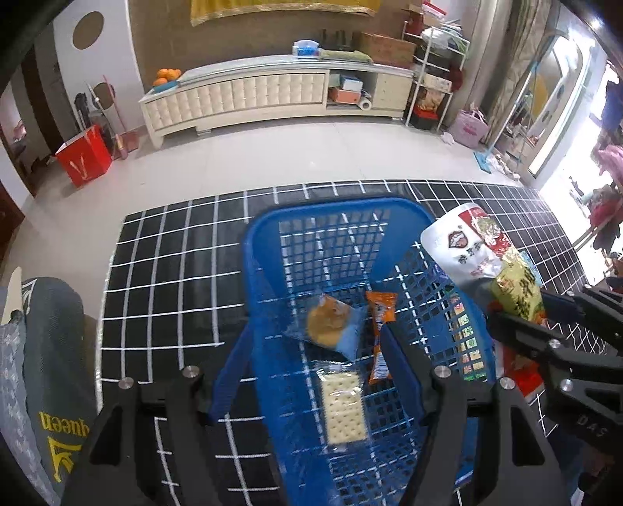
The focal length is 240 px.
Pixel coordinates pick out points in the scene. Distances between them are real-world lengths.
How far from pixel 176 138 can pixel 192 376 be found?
5.386ft

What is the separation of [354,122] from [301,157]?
21.55 inches

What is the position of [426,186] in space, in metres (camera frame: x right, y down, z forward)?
(0.220, -0.147, 0.418)

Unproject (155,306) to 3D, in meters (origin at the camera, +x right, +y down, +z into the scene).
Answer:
(-0.215, 0.062, 0.267)

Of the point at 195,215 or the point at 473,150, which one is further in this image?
the point at 473,150

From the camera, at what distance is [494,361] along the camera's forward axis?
135mm

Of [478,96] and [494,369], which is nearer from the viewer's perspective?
[494,369]

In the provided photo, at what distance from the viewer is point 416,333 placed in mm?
269

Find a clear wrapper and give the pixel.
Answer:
(329,325)

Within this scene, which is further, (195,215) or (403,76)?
(403,76)

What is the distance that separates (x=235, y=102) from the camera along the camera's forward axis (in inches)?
42.89

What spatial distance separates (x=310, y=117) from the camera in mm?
1341

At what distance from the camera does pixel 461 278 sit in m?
0.10

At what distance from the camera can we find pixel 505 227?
386mm

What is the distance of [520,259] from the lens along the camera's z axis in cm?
9.8

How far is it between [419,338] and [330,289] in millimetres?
129

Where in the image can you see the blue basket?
(264, 272)

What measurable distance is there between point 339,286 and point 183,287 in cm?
20.8

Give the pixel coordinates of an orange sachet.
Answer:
[379,331]

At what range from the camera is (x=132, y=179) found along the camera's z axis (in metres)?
1.02
